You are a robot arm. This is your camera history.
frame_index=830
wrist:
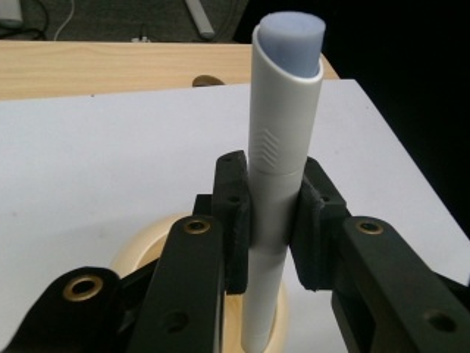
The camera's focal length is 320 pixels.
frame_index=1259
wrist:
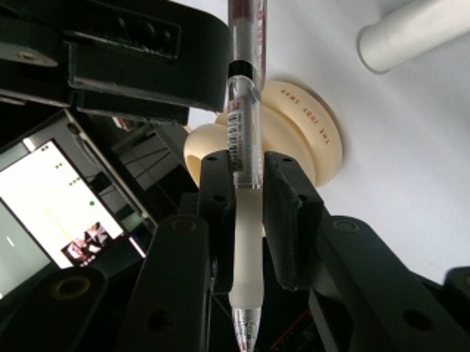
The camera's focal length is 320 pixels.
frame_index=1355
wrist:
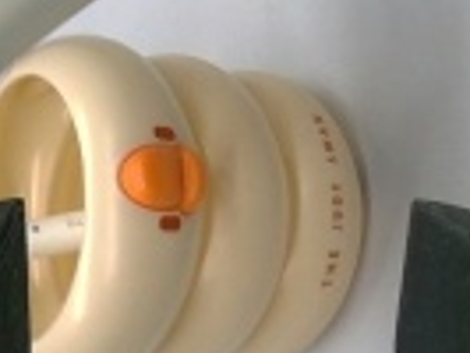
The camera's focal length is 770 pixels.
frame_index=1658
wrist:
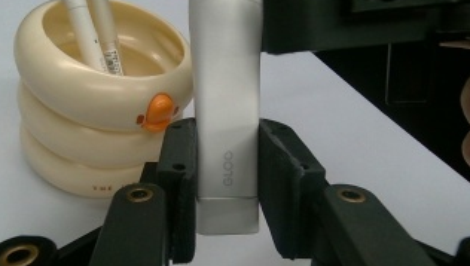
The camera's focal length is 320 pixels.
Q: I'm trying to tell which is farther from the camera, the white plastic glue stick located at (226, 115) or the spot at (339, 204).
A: The white plastic glue stick located at (226, 115).
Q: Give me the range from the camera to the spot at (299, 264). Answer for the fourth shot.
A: Roughly 0.244 m.
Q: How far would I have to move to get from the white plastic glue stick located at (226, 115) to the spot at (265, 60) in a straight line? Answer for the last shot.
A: Roughly 0.373 m.
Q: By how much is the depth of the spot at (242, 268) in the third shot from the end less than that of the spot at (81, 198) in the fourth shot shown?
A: 0.112 m.
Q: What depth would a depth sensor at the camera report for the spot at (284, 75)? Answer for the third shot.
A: Roughly 0.283 m.
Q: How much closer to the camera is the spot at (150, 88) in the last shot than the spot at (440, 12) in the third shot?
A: 0.075 m.
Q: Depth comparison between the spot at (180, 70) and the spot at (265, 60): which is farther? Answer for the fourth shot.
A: The spot at (265, 60).
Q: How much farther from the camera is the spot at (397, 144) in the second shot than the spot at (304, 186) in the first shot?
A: 0.124 m.
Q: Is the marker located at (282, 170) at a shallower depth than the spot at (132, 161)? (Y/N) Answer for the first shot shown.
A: Y.
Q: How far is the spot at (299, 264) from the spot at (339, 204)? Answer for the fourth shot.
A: Roughly 0.196 m.
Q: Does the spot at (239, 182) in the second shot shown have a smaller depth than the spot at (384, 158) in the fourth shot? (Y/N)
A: Y.
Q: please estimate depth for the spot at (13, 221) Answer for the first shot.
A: Roughly 0.238 m.
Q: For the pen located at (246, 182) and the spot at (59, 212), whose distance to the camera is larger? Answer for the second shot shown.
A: The spot at (59, 212).
